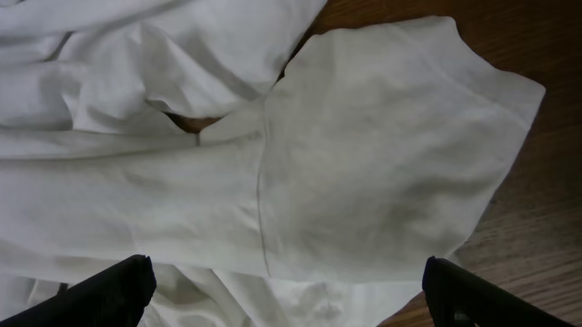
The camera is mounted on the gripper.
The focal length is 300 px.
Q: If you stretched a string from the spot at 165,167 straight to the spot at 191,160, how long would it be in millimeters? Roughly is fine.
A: 17 millimetres
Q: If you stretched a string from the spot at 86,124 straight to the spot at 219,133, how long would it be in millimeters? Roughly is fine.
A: 82 millimetres
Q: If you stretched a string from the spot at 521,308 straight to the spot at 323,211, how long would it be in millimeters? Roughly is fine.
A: 126 millimetres
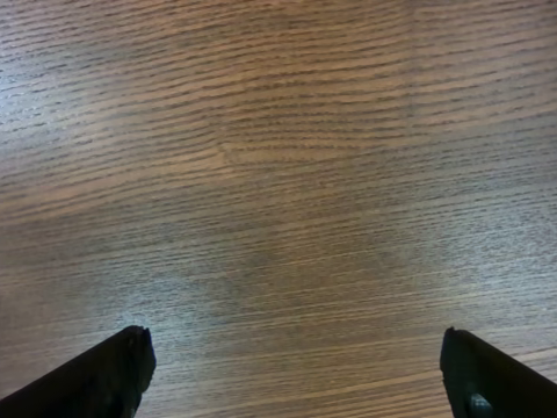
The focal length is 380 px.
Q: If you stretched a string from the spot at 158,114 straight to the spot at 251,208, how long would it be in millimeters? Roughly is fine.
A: 51 millimetres
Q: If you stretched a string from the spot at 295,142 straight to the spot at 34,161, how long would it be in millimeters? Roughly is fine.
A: 102 millimetres
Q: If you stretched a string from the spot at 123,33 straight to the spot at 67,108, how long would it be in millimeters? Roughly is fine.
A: 35 millimetres
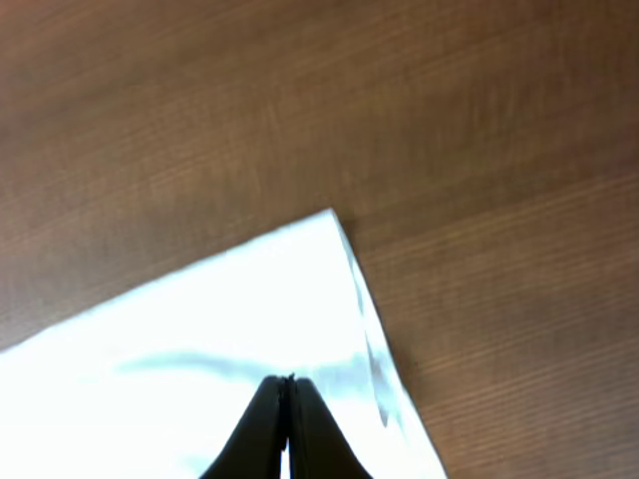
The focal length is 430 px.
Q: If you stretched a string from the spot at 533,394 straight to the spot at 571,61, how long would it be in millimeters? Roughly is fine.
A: 139 millimetres
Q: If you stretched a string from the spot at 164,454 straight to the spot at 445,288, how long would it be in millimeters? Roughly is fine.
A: 140 millimetres
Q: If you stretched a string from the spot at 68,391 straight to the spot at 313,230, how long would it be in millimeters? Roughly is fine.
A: 139 millimetres
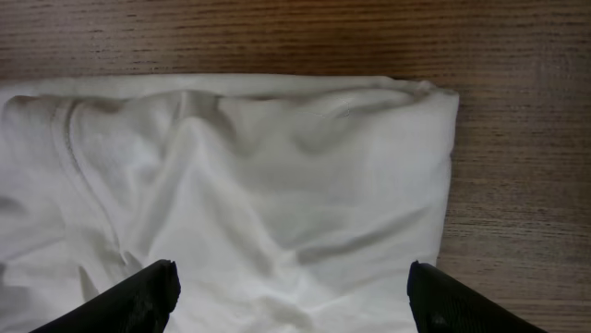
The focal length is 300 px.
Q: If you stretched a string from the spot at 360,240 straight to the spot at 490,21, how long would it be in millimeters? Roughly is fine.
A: 121 millimetres
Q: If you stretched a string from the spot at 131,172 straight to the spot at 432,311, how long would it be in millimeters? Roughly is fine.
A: 153 millimetres
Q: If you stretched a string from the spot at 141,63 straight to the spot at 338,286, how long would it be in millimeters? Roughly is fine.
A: 162 millimetres
